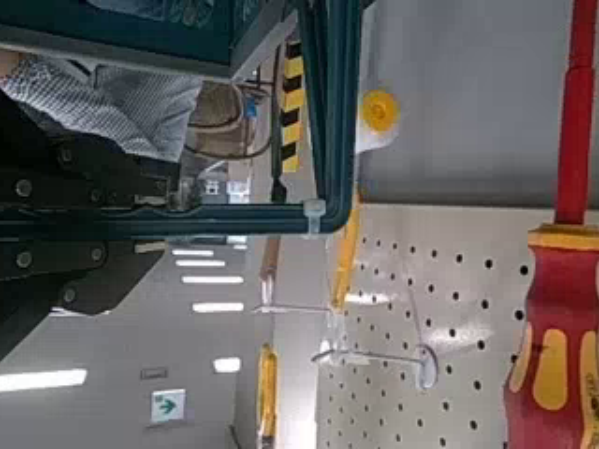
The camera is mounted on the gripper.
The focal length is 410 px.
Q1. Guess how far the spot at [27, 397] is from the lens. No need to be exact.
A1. 300 centimeters

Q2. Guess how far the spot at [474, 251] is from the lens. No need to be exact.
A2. 29 centimeters

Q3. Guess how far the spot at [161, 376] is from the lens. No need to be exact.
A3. 327 centimeters

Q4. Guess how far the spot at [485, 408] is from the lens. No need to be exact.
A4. 27 centimeters

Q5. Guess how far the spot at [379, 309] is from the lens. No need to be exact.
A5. 40 centimeters

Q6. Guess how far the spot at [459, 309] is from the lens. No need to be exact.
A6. 30 centimeters

